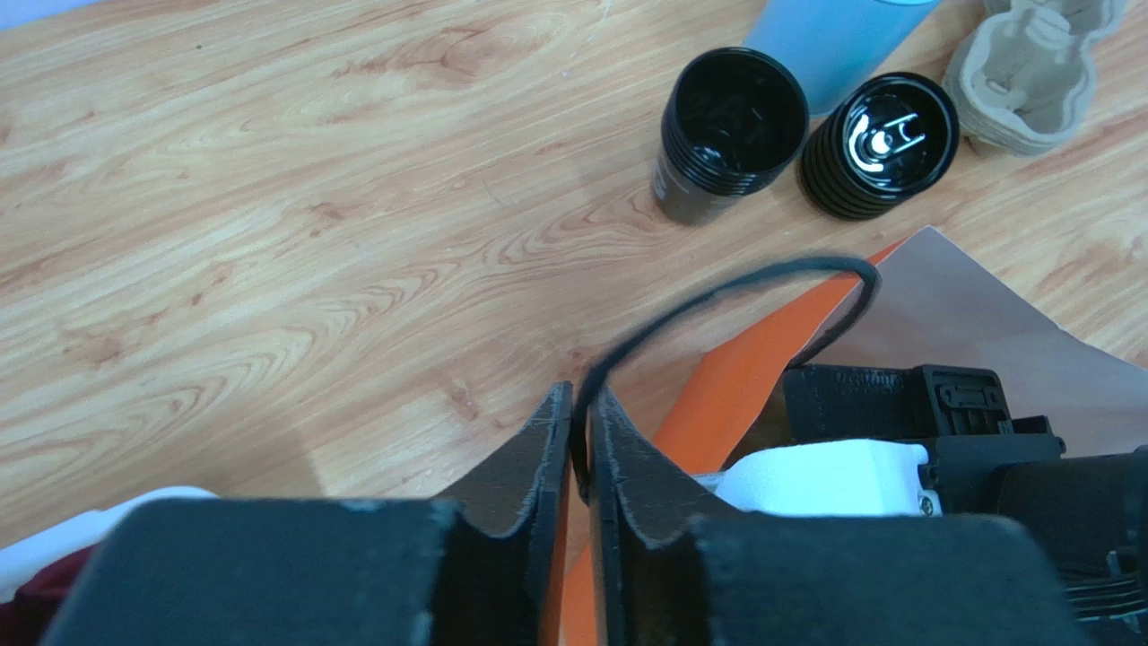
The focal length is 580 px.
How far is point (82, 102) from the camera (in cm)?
44.8
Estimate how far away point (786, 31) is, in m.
0.449
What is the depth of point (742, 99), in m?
0.407
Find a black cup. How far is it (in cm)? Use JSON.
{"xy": [735, 117], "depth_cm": 42.2}
